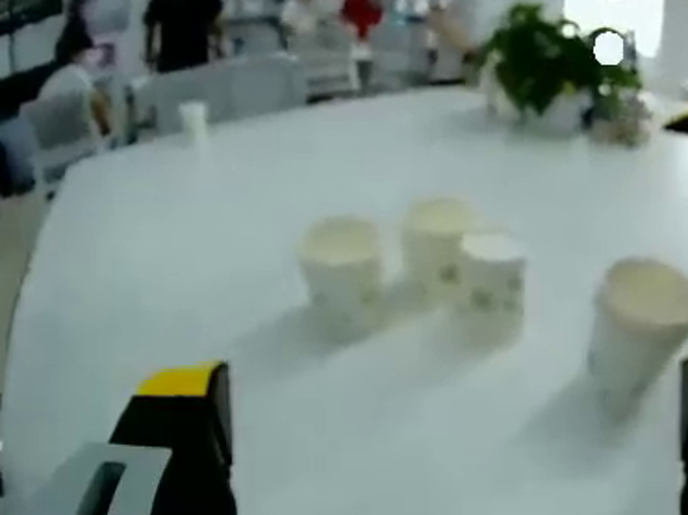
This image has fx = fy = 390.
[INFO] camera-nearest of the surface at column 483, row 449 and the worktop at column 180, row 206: The surface at column 483, row 449
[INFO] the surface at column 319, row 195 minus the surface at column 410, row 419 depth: 32.2 cm
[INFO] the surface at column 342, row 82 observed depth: 282.7 cm
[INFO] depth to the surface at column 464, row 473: 21.2 cm
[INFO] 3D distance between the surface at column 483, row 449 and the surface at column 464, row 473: 2.2 cm
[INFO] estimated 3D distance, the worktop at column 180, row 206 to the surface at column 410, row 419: 47.6 cm
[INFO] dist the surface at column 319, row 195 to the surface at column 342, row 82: 256.7 cm
